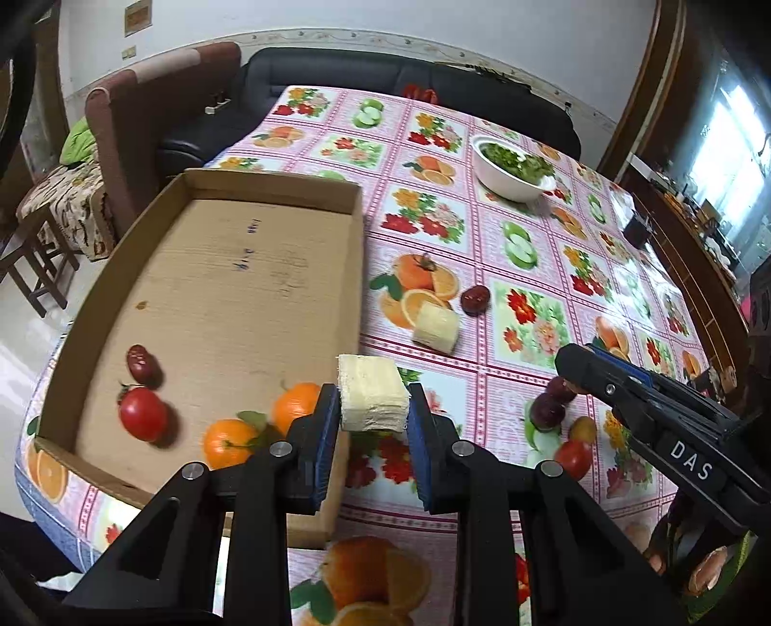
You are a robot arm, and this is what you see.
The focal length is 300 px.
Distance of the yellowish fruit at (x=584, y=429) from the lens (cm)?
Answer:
18.0 centimeters
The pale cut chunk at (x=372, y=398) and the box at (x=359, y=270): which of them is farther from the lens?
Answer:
the box
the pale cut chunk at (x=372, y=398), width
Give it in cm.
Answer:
2.7 centimeters
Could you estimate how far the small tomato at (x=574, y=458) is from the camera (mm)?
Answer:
159 millimeters
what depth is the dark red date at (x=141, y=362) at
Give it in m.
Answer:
0.153 meters
